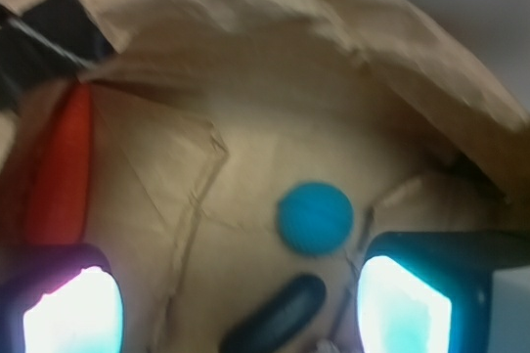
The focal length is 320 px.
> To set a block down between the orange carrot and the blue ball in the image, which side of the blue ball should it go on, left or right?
left
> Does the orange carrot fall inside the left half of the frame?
yes
